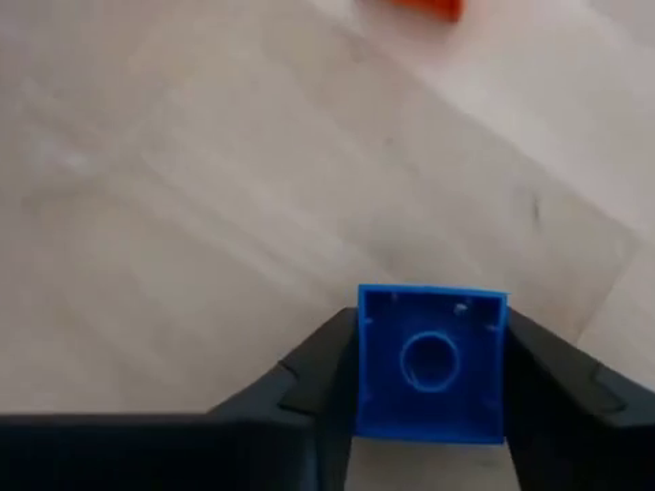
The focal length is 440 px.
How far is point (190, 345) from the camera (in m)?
0.114
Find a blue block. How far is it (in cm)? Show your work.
Position in the image: (430, 326)
Opposite edges: (428, 440), (433, 286)
Span in pixels = sqrt((433 - 428)^2 + (440 - 286)^2) = 154 px
Actual span ≈ 3.2 cm
Distance = focal length * actual span / span in pixels = 440 * 3.2 / 154 = 9.1 cm
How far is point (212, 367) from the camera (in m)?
0.114
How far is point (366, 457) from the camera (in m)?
0.112
